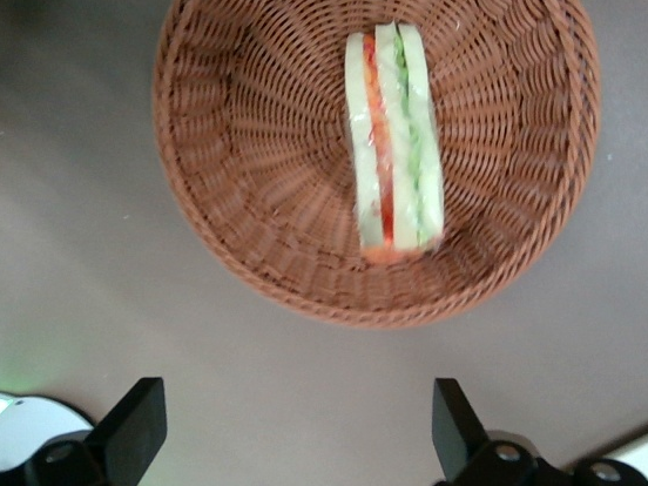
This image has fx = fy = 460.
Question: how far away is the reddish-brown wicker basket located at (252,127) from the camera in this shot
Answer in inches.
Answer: 14.1 inches.

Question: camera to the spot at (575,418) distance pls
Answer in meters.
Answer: Estimated at 0.416 meters.

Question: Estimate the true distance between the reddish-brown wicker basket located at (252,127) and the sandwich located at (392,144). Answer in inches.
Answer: Looks like 5.6 inches.

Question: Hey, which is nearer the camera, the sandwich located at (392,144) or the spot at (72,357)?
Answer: The sandwich located at (392,144) is closer.

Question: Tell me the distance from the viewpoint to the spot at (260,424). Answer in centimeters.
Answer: Roughly 50.8 centimeters.

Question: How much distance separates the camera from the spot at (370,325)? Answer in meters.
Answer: 0.351 meters or so.

